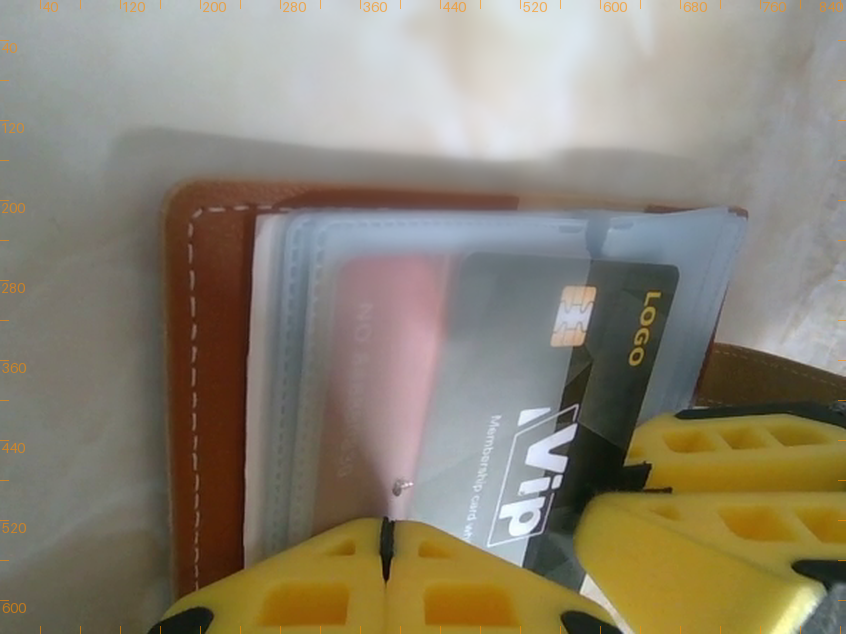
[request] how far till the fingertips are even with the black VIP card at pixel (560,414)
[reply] Close to 2.1 cm.
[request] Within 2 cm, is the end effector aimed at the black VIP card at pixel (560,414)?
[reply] Nope.
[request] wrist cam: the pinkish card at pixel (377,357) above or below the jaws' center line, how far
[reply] Estimate: 3.5 cm up.
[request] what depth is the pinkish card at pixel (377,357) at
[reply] Depth: 8.0 cm.
